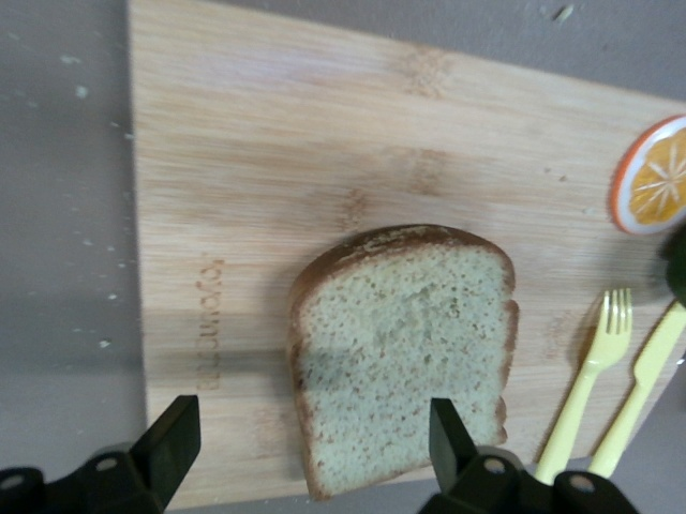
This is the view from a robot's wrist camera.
Question: Report the depth value at point (605,170).
Answer: 19.1cm from the camera.

Question: What depth does the camera see point (58,464) at?
Answer: Its depth is about 20.2cm.

Question: farther from camera: point (587,242) or point (571,346)?
Answer: The farther one is point (571,346).

